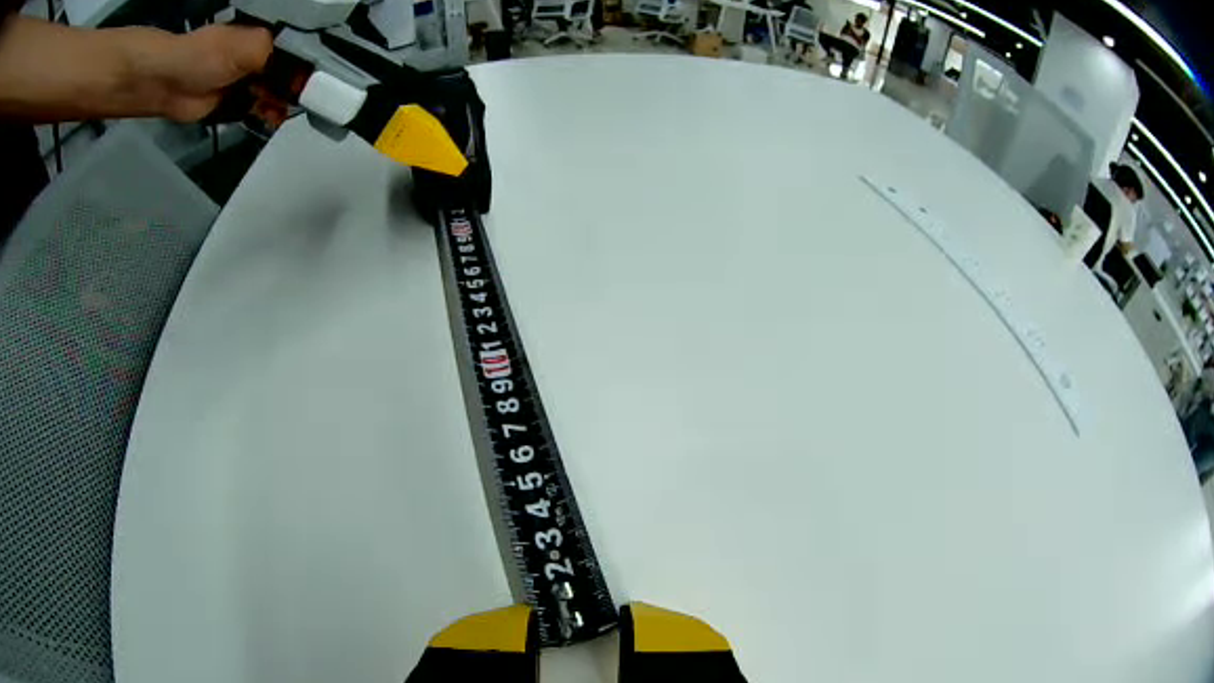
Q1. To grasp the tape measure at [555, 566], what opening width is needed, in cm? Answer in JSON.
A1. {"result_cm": 2.6}

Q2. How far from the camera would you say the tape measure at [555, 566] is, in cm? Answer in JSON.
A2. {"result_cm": 11.7}

